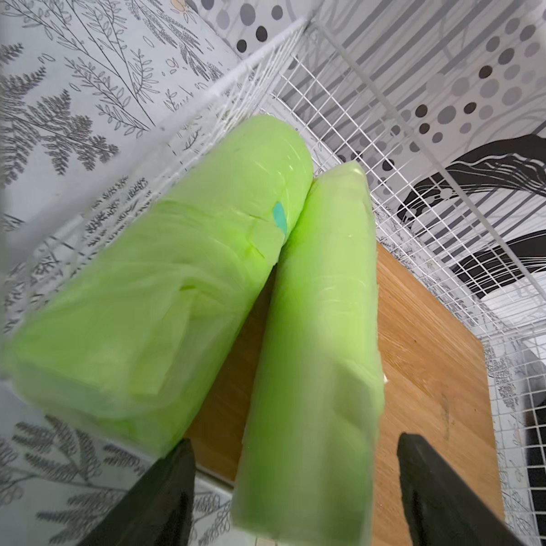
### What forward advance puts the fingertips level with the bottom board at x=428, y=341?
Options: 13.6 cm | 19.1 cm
13.6 cm

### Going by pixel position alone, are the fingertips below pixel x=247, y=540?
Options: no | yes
no

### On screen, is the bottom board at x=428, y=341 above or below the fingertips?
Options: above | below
above

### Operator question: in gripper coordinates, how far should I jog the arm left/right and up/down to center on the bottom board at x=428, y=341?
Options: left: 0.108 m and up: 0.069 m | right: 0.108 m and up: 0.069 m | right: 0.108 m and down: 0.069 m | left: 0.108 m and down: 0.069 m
right: 0.108 m and down: 0.069 m

